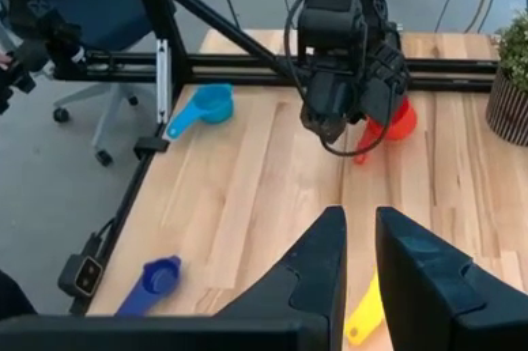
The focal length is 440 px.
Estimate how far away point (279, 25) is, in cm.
239.6
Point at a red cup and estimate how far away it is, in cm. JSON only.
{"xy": [403, 125], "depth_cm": 75.0}
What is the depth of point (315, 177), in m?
0.727
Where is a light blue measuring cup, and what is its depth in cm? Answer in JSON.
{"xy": [210, 105], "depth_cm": 80.4}
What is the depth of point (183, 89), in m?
0.881
